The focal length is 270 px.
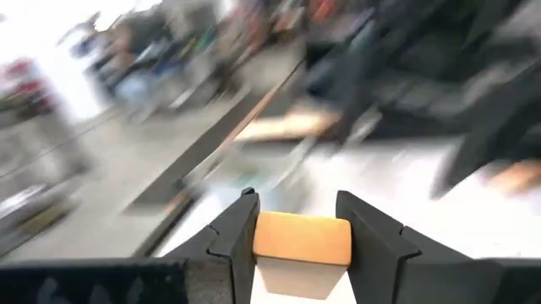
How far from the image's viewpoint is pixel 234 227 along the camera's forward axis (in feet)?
0.24

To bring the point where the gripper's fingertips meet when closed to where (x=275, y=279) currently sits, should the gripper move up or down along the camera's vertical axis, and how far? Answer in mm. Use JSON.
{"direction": "down", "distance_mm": 29}

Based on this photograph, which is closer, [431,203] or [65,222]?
[431,203]

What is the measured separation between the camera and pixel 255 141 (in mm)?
731

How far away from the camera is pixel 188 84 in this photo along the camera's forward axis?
4.50m

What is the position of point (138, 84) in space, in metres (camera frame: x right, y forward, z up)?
(-2.101, 4.244, 1.100)

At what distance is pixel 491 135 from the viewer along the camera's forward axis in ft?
0.49

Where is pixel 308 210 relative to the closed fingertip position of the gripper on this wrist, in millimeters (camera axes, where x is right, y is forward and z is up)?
(49, 343, -74)

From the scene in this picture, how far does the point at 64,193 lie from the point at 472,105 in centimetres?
337.9

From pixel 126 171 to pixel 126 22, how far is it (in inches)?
92.67

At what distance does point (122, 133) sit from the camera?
4257mm

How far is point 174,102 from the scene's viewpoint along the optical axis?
4.50m

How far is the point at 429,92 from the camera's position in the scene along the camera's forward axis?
181mm

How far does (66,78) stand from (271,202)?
4753mm

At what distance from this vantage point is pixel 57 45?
3770 millimetres

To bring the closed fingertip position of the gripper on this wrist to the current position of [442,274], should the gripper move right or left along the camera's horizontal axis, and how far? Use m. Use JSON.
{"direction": "right", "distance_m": 0.020}

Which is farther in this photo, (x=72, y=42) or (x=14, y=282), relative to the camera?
(x=72, y=42)

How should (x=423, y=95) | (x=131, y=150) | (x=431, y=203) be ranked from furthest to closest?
1. (x=131, y=150)
2. (x=431, y=203)
3. (x=423, y=95)

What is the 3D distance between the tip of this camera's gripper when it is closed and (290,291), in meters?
0.04

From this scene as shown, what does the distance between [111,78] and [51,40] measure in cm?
82.1

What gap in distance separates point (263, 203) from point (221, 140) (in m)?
2.69

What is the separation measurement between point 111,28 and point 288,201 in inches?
181.19

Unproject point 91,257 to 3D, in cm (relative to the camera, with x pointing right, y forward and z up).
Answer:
(-122.3, 182.9, -69.9)

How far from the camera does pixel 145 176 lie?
2.74m

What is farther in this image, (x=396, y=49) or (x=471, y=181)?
(x=471, y=181)

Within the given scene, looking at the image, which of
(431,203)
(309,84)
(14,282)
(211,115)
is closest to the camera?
(14,282)

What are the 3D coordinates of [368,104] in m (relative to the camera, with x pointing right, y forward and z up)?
(0.071, 0.203, 0.037)
